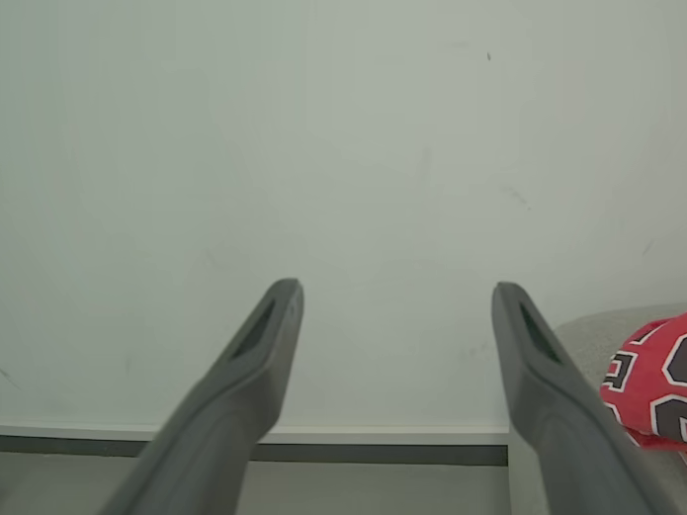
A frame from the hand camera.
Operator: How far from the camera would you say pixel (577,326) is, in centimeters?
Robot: Somewhere near 45.9 cm.
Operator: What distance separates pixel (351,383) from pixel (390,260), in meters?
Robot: My estimate is 0.219 m.
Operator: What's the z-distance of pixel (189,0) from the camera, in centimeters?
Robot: Somewhere near 59.8 cm.
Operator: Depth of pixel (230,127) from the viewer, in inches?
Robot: The camera is 25.3 in from pixel (230,127).
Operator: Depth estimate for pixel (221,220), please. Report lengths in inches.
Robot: Maybe 27.4 in.
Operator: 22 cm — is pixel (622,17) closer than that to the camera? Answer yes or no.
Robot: No
